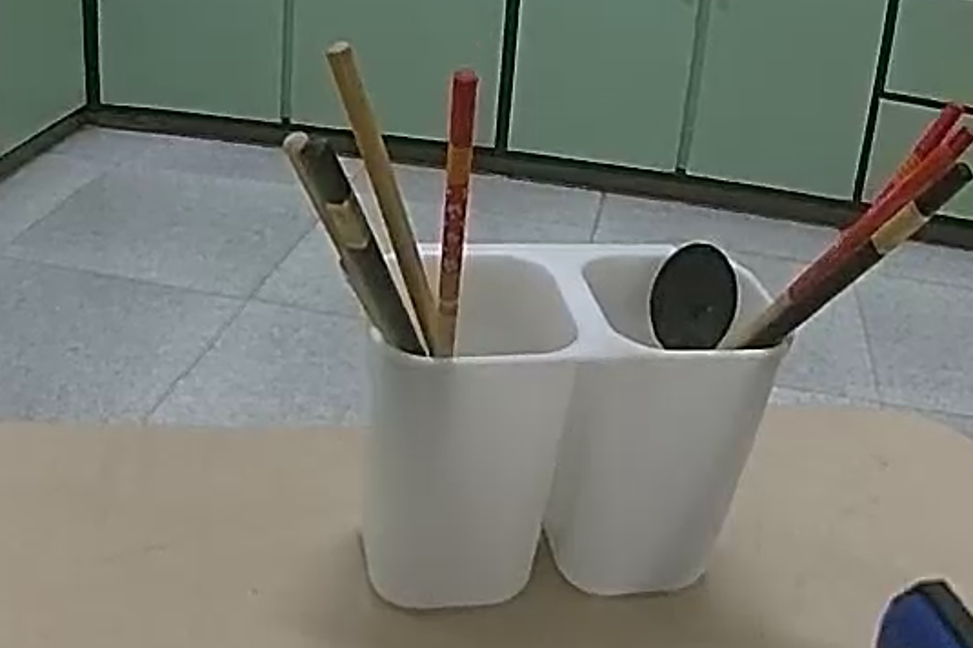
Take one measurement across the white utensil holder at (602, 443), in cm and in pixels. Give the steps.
Physical size ≈ 14.1 cm
Edge pixels: (370, 426), (757, 426)
Size in pixels = 757 - 370 = 387 px
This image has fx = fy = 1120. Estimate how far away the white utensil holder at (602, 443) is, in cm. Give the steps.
Depth = focal length * physical size / size in pixels = 1120 * 14.1 / 387 = 40.8 cm
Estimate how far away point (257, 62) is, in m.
2.352
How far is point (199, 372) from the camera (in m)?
1.553
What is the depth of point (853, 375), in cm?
164.7
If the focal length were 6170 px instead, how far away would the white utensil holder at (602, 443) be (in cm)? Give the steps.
Depth = focal length * physical size / size in pixels = 6170 * 14.1 / 387 = 224.8 cm
